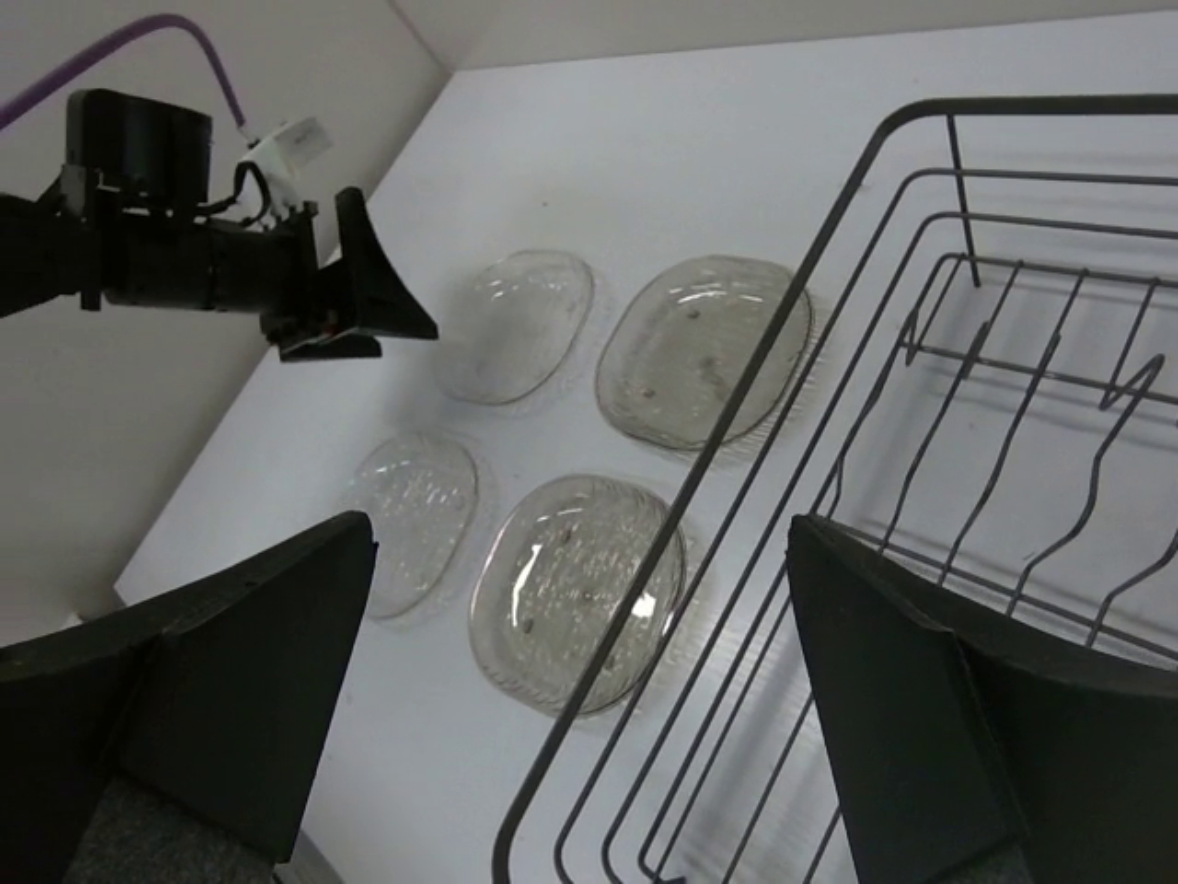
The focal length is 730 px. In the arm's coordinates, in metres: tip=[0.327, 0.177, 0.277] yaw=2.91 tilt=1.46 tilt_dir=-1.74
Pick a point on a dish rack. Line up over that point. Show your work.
Dish rack: at (983, 431)
Going straight down, the gripper lands at: (865, 736)
Gap right in the image ≈ 0.088 m
Gap up in the image ≈ 0.140 m
Image right, in the arm's axes = (cos(yaw), sin(yaw)) = (cos(2.91), sin(2.91)) = (-0.973, 0.230)
Image up, in the arm's axes = (-sin(yaw), cos(yaw)) = (-0.230, -0.973)
Move = gap right * image right + gap up * image up = 0.088 * (-0.973, 0.230) + 0.140 * (-0.230, -0.973) = (-0.118, -0.116) m
Goal = tip + move = (0.327, 0.177) + (-0.118, -0.116) = (0.209, 0.061) m
Length of the move = sqrt((-0.118)^2 + (-0.116)^2) = 0.165 m
Lined up before the move (within 0.02 m)? 0.165 >= 0.02, so no
